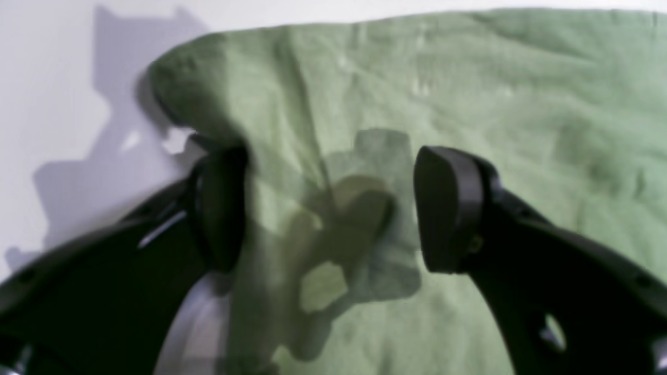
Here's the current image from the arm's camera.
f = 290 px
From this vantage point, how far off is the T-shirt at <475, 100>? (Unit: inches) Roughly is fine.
Roughly 6 in
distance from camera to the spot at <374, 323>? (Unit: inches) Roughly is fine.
Roughly 5 in
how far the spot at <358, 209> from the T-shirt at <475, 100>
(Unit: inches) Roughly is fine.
Roughly 3 in
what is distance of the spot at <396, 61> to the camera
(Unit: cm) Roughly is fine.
Roughly 13 cm
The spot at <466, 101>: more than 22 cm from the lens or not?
No
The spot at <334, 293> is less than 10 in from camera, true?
Yes
